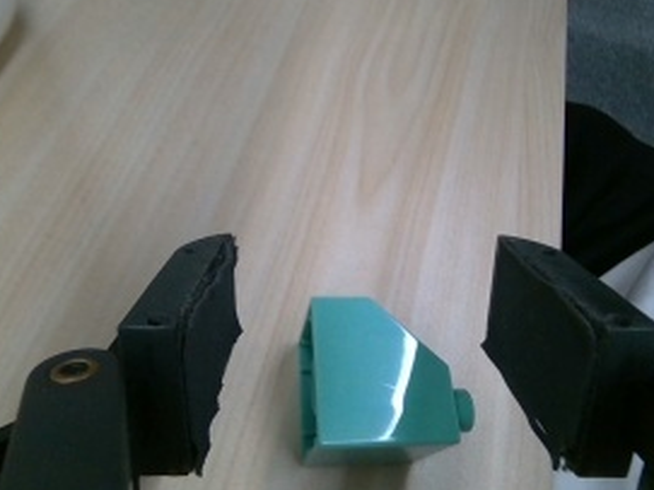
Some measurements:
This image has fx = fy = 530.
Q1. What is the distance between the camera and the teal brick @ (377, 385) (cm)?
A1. approximately 10.8 centimeters

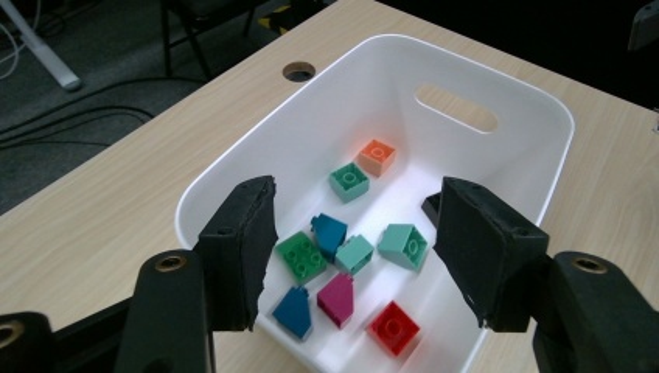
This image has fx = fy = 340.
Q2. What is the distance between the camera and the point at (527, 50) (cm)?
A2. approximately 75.4 centimeters

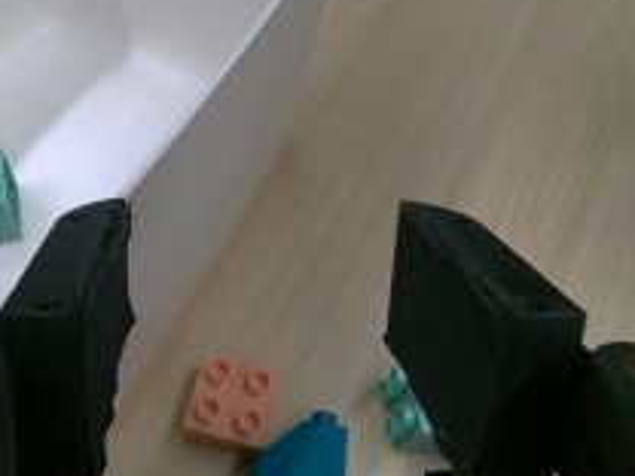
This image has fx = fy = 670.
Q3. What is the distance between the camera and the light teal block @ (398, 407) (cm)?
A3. approximately 27.0 centimeters

